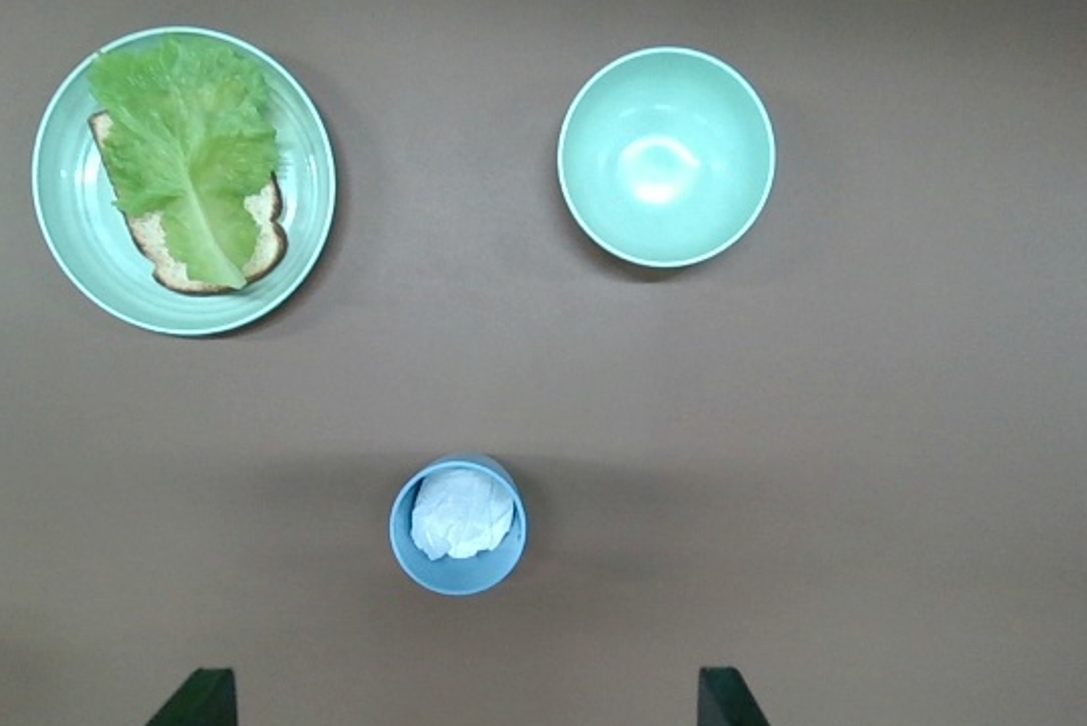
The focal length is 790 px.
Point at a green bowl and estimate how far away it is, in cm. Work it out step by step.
Pixel: (667, 136)
Endpoints: (666, 47), (666, 265)
Span in pixels = 265 − 47 = 218 px
Actual span ≈ 13.5 cm
Depth = focal length × actual span / span in pixels = 790 × 13.5 / 218 = 48.9 cm
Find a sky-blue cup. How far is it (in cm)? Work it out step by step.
Pixel: (453, 577)
Endpoints: (396, 557), (520, 495)
Span in pixels = √((520 − 396)² + (557 − 495)²) = 139 px
Actual span ≈ 8.7 cm
Depth = focal length × actual span / span in pixels = 790 × 8.7 / 139 = 49.4 cm
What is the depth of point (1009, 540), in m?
0.562
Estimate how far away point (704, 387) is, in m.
0.551
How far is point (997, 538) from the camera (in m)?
0.562
